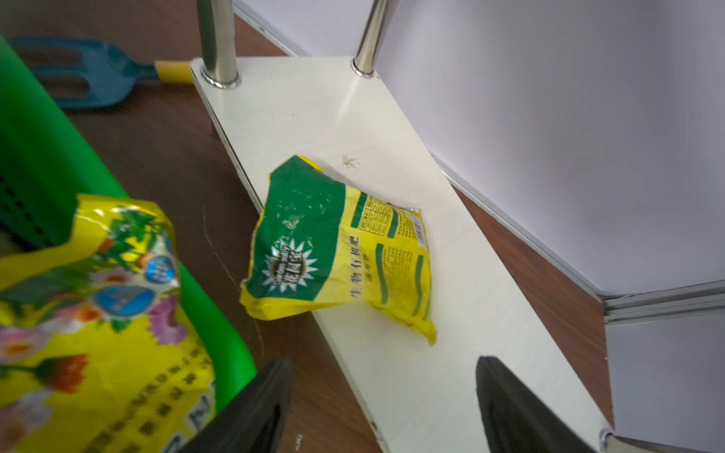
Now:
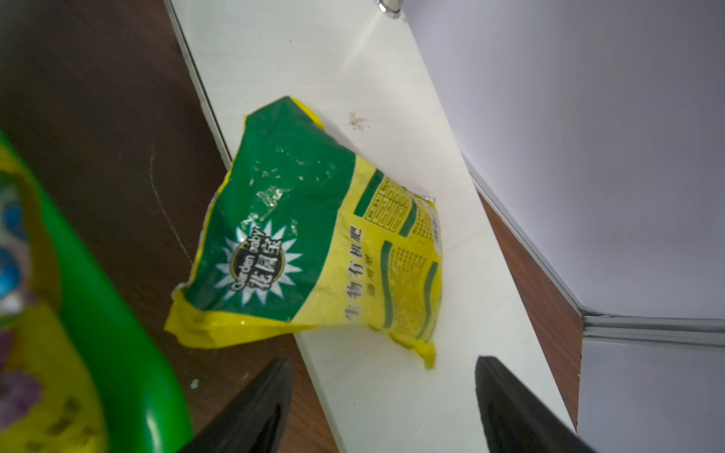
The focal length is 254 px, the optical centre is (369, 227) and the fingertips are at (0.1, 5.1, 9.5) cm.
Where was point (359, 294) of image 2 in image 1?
[360, 280]
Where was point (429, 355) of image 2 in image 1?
[431, 333]
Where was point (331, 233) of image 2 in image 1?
[335, 242]
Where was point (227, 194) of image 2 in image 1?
[263, 226]
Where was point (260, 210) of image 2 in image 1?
[286, 232]
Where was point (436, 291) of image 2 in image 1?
[426, 278]
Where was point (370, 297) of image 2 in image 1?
[368, 282]
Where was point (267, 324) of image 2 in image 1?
[298, 303]
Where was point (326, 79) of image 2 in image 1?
[322, 135]
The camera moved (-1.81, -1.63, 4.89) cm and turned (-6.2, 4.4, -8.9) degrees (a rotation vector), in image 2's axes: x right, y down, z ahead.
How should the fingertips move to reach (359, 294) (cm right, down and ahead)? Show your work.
Same point in image 1: (360, 280)
Lens distortion: small
Without the rotation = (360, 280) rotated by (6.2, -4.4, 8.9) degrees = (335, 249)
Disparity in y = 249 - 294 = -45 px
Pixels from centre = 249 - 227 = 22 px
Depth = (focal length * move down - pixels from centre * move ahead) / disparity = (254 * (-1.63) - 22 * 4.89) / (-45) = (-414.02 - 107.58) / (-45) = -521.6 / (-45) = 11.6 cm
Right of the camera ≈ -0.5 cm
Down from the camera ≈ 2.9 cm
From the fingertips = (right, down, depth) - fingertips = (-0.5, 2.9, 11.6) - (0.1, 5.1, 9.5) = (-0.6, -2.2, 2.1) cm
Is that point where the fingertips would close? no
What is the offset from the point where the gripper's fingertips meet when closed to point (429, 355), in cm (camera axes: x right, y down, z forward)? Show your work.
Same point in image 1: (431, 333)
Lens distortion: small
Without the rotation = (431, 333) rotated by (6.2, -4.4, 8.9) degrees = (395, 307)
Disparity in y = 307 - 355 = -48 px
Pixels from centre = 307 - 227 = 80 px
Depth = (focal length * move down - pixels from centre * move ahead) / disparity = (254 * (-1.63) - 80 * 4.89) / (-48) = (-414.02 - 391.2) / (-48) = -805.22 / (-48) = 16.8 cm
Right of the camera ≈ 3.9 cm
Down from the camera ≈ 7.9 cm
From the fingertips = (right, down, depth) - fingertips = (3.9, 7.9, 16.8) - (0.1, 5.1, 9.5) = (3.8, 2.8, 7.3) cm
Is that point where the fingertips would close? no
